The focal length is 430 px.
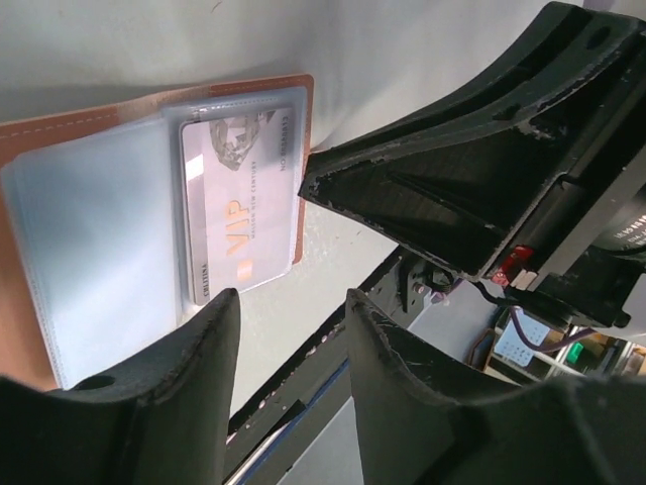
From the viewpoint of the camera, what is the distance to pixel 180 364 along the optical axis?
0.262 feet

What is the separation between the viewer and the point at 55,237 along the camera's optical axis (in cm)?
12.4

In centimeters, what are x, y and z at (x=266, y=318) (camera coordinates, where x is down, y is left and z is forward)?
(4.7, 3.5, 26.6)

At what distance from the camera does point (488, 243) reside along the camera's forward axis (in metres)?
0.177

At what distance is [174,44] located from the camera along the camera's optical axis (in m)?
0.149

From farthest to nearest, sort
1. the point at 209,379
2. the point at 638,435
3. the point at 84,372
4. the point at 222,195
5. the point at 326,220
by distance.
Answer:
the point at 326,220 > the point at 222,195 > the point at 84,372 > the point at 209,379 > the point at 638,435

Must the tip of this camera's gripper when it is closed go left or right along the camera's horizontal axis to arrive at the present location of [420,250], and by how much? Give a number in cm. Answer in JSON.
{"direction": "right", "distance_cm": 5.2}

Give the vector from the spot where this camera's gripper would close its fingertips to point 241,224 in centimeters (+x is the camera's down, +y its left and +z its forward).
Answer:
(-2.6, 2.6, 4.7)

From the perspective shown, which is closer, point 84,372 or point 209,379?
point 209,379

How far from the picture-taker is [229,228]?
7.51 inches

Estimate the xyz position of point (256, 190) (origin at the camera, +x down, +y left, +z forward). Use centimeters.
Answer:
(-2.3, 3.0, 19.3)

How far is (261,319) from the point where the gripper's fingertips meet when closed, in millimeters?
121

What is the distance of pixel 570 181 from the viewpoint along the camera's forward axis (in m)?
0.159

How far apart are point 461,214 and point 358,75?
0.102 metres

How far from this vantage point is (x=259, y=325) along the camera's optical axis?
0.263 meters

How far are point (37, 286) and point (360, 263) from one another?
0.236 meters

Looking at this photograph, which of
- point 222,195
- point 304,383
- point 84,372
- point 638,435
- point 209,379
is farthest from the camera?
point 304,383

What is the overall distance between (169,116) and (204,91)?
0.023 metres

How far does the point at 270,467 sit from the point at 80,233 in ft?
0.964

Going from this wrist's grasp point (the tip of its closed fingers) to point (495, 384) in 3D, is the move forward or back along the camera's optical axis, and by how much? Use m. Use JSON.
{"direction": "back", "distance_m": 0.079}

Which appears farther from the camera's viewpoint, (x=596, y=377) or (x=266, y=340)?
(x=266, y=340)

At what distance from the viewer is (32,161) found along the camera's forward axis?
0.117 meters

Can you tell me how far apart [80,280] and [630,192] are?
186 mm

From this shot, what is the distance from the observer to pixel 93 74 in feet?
0.435

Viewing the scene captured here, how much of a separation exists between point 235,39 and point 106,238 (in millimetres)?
91

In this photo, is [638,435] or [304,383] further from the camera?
[304,383]

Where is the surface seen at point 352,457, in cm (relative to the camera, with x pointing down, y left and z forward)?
(25.9, -3.5, 52.4)
